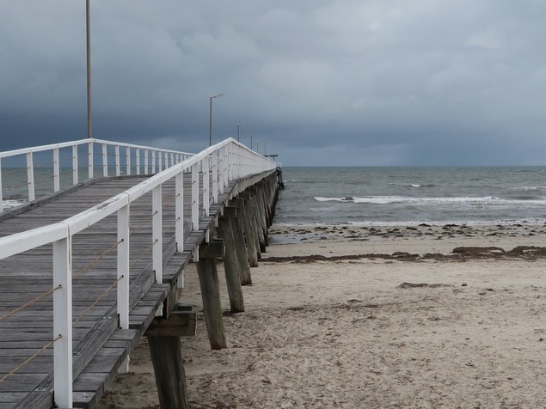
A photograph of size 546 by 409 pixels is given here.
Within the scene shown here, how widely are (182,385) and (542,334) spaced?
4.60m

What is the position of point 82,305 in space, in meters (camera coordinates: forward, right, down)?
(5.15, -1.35, 0.71)

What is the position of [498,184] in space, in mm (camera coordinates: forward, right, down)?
(74488, 23251, -2081)

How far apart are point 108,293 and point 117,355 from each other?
5.02ft

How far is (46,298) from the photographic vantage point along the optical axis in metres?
5.52

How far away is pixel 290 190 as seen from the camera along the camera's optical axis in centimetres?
6641

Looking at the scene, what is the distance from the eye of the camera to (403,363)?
7.56 metres

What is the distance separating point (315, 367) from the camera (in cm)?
755

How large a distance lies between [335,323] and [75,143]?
21.9 feet

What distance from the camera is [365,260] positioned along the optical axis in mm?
18286

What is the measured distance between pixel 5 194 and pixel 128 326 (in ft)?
182

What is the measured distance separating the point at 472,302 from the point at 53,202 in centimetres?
699

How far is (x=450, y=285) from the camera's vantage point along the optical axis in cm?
1260

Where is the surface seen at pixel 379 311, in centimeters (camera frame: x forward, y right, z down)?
(1034, 152, 153)

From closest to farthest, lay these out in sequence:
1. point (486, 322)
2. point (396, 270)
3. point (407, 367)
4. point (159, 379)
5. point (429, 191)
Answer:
point (159, 379) < point (407, 367) < point (486, 322) < point (396, 270) < point (429, 191)

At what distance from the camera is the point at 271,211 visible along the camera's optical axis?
32108 millimetres

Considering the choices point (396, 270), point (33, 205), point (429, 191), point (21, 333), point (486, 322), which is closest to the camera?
point (21, 333)

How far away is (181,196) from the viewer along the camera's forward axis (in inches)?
274

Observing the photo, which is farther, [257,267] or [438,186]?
[438,186]

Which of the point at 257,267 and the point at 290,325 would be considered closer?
the point at 290,325

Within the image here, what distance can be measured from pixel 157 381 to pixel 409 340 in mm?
3499

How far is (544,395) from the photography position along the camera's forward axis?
6.42 metres
